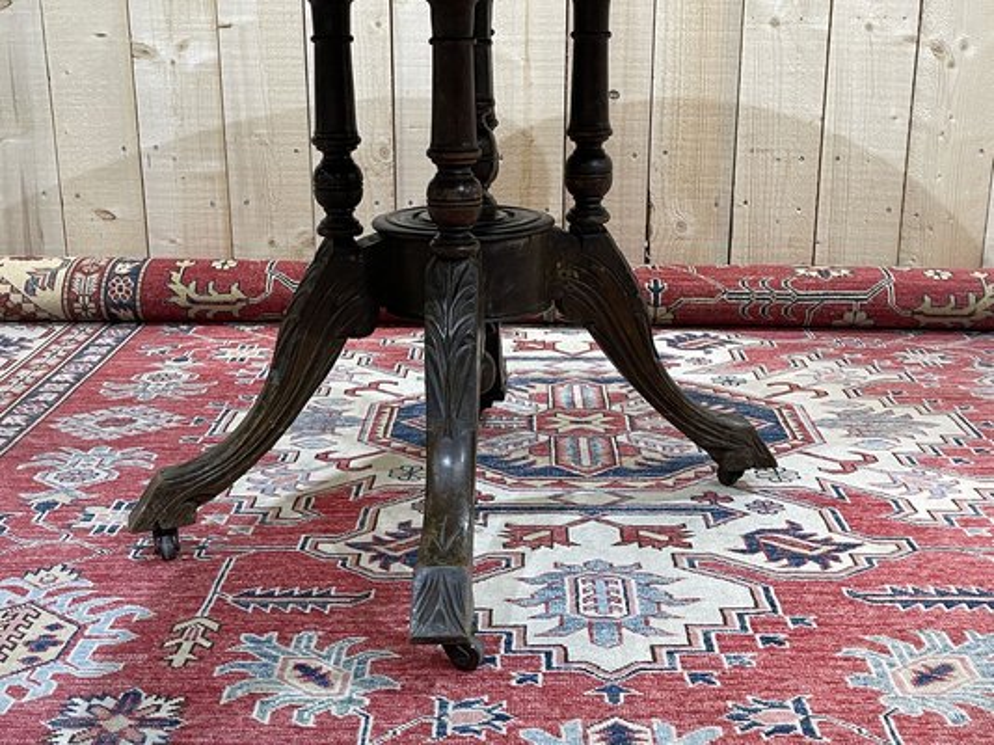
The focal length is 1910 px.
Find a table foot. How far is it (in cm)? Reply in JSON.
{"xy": [278, 401], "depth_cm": 195.6}
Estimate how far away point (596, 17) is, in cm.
203.1
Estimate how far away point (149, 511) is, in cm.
191.6
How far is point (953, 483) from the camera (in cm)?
210.7
